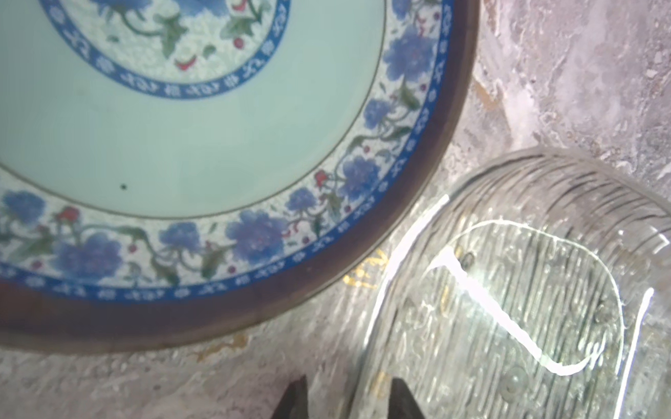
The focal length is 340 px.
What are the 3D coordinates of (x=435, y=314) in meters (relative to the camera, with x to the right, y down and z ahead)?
(0.033, 0.032, 0.112)

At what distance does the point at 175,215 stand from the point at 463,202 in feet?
0.28

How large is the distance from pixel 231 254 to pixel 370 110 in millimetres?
50

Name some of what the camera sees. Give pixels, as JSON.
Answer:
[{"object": "ribbed clear glass plate", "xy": [525, 324]}]

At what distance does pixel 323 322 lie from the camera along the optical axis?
10.1 cm

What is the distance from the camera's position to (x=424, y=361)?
0.11m

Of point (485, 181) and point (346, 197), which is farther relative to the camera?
point (485, 181)

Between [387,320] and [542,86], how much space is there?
0.09 m

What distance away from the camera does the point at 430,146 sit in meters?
0.09

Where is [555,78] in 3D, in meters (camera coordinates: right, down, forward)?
(0.078, -0.044, 0.119)

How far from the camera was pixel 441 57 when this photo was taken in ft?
0.29

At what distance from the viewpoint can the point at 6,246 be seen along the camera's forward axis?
7.1 cm

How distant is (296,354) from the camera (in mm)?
99

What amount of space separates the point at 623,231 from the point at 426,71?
11.0cm

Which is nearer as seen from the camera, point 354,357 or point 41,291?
point 41,291

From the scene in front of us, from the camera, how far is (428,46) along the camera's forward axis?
9.1 cm

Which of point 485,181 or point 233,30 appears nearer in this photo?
point 233,30

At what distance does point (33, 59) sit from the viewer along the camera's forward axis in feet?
0.25
